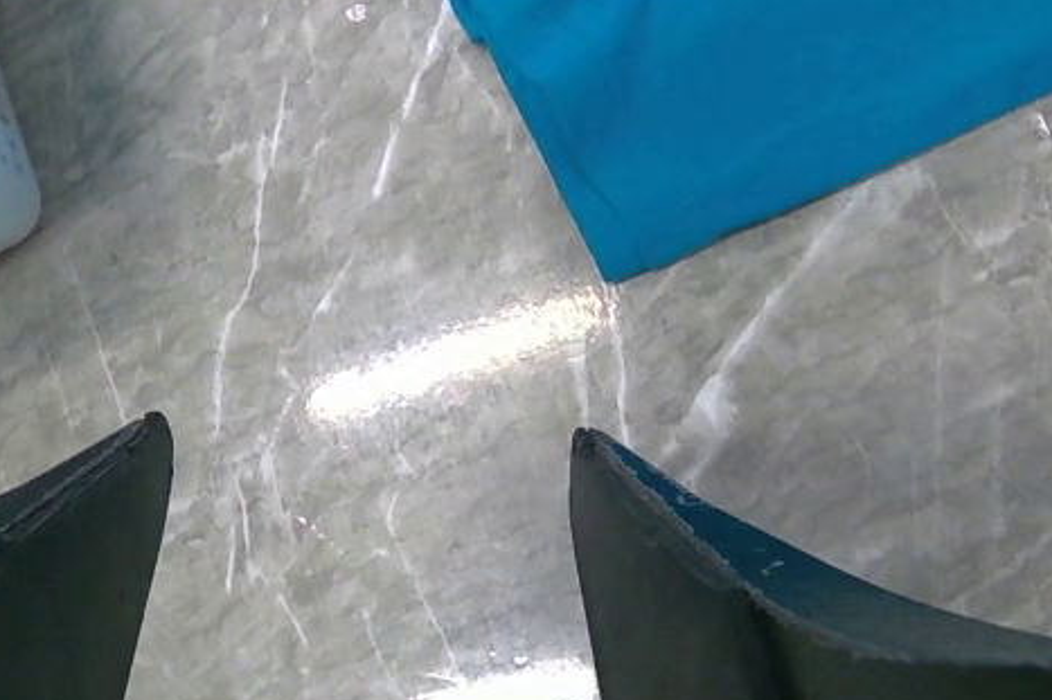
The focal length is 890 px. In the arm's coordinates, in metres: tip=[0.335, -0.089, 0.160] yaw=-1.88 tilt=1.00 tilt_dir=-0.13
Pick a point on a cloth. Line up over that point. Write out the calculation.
Cloth: pixel (737, 3)
Spot straight below the gripper: (507, 435)
Gap right in the picture ~ 0.074 m
Gap up in the picture ~ 0.134 m
Picture right, in the arm's axes = (cos(yaw), sin(yaw)) = (cos(-1.88), sin(-1.88)) = (-0.304, -0.953)
Picture up, in the arm's axes = (-sin(yaw), cos(yaw)) = (0.953, -0.304)
Move = gap right * picture right + gap up * picture up = 0.074 * (-0.304, -0.953) + 0.134 * (0.953, -0.304) = (0.105, -0.111) m
New position = tip + move = (0.335, -0.089) + (0.105, -0.111) = (0.440, -0.200) m
Distance to move = sqrt(0.105**2 + (-0.111)**2) = 0.153 m
Lined up to begin with (within 0.02 m)? 0.153 >= 0.02, so no
